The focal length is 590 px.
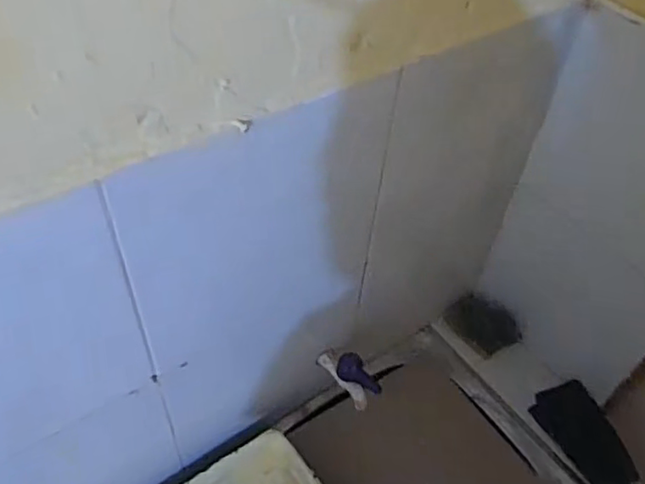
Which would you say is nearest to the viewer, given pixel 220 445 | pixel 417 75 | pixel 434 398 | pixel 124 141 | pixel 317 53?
pixel 124 141

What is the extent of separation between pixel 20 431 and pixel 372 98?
482 millimetres

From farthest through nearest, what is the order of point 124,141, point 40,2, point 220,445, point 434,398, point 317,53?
1. point 434,398
2. point 220,445
3. point 317,53
4. point 124,141
5. point 40,2

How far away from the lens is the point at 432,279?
946mm

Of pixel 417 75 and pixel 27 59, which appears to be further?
pixel 417 75

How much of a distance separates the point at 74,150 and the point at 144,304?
0.185m

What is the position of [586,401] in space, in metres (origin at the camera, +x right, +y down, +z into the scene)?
(0.420, 0.253, 0.934)

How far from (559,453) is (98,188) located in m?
0.819

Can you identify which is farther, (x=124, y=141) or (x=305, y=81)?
(x=305, y=81)

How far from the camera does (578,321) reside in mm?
909

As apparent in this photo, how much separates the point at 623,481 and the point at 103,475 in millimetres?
736

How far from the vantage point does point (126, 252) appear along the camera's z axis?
0.494 m

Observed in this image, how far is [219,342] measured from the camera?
0.706m

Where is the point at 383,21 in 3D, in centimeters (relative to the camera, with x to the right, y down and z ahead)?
(5.2, -18.9, 50.5)

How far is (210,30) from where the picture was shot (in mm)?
415

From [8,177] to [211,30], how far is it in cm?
17.0

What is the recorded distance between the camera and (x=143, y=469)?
0.749 metres

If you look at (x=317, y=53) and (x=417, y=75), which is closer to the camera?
(x=317, y=53)

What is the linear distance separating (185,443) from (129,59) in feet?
1.785

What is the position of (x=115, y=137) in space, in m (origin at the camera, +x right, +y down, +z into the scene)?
(-0.149, -0.076, 0.424)

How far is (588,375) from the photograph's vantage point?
921 millimetres

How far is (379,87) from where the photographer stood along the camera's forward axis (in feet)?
1.817

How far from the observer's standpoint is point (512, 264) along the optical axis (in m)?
0.961
